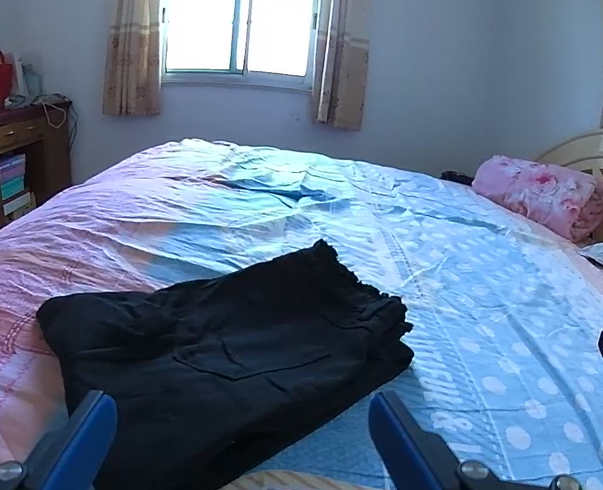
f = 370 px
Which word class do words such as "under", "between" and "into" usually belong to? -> Prepositions
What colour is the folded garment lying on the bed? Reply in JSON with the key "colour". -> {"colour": "black"}
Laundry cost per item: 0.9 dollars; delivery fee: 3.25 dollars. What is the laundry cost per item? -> 0.9 dollars
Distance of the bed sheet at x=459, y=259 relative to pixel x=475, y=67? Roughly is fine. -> approx. 83 in
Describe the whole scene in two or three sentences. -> A bedroom is seen from over a bed covered in pink and blue patterned bedding, with a folded black garment lying on it and two gripper fingers at the bottom edge. A rolled pink floral bundle sits at the right side of the bed, and a wooden piece of furniture stands on the left. At the back, a bright window is framed by patterned tan curtains.
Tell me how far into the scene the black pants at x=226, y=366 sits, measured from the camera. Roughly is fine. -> approx. 10 in
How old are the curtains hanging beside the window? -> Can't tell from the photo
